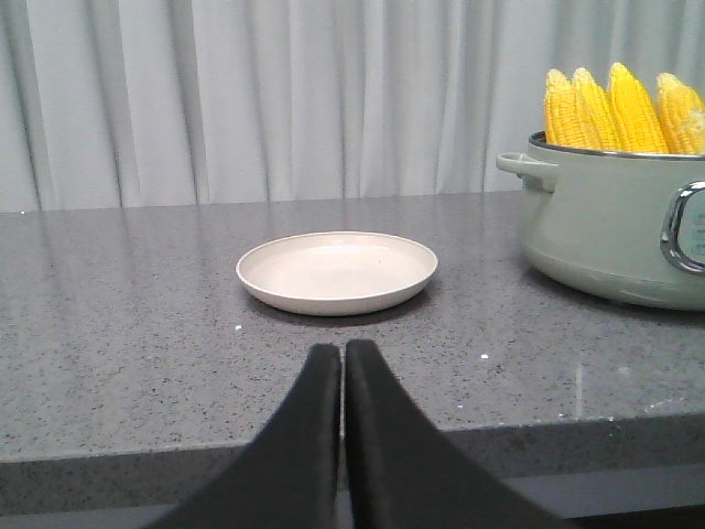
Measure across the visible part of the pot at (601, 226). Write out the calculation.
Real size ≈ 12.0 cm
Edges: (592, 293), (612, 152)
Size in the image = √((612 - 592)² + (293 - 152)²) = 142 px
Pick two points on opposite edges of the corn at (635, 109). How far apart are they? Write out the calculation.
Real size ≈ 4.0 cm
Edges: (615, 117), (652, 103)
Size in the image = √((652 - 615)² + (117 - 103)²) = 40 px
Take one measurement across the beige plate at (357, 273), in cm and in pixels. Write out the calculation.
Real size ≈ 18.9 cm
Edges: (237, 273), (432, 273)
Size in the image = 432 - 237 = 195 px
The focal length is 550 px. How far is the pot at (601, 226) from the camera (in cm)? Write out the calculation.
Distance = focal length · real size / size in the image = 550 · 12.0 / 142 = 46.5 cm
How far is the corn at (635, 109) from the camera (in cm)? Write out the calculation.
Distance = focal length · real size / size in the image = 550 · 4.0 / 40 = 55.0 cm
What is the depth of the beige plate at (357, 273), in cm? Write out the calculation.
Distance = focal length · real size / size in the image = 550 · 18.9 / 195 = 53.3 cm
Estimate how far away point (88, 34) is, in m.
0.854
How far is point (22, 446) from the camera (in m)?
0.328
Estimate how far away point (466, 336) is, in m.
0.440
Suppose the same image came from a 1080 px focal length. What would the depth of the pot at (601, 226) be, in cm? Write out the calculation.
Distance = focal length · real size / size in the image = 1080 · 12.0 / 142 = 91.3 cm
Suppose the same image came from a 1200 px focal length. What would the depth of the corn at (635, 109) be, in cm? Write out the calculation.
Distance = focal length · real size / size in the image = 1200 · 4.0 / 40 = 120.0 cm
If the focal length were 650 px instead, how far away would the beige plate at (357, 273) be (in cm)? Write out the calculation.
Distance = focal length · real size / size in the image = 650 · 18.9 / 195 = 63.0 cm
